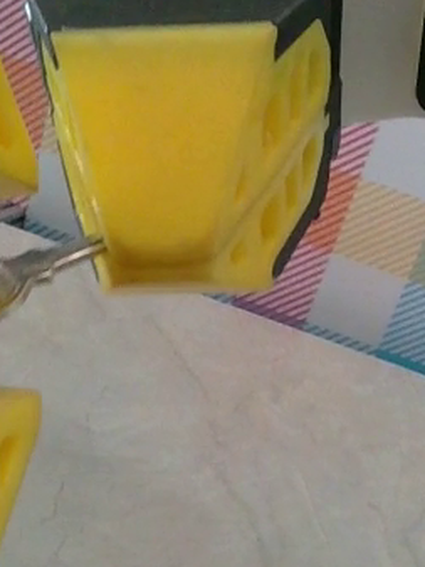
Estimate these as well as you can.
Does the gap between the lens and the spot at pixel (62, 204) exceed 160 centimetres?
no

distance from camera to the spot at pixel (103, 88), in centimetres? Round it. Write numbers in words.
ten centimetres

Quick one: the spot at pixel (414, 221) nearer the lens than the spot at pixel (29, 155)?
no

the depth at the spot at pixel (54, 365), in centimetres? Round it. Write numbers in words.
fifty centimetres

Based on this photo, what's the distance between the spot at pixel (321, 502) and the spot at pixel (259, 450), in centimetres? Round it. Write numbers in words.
six centimetres

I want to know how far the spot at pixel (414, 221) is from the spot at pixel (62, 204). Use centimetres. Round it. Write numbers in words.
forty centimetres

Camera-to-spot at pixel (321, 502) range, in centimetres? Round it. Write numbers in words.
forty-three centimetres

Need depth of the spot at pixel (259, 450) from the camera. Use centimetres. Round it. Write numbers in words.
forty-seven centimetres

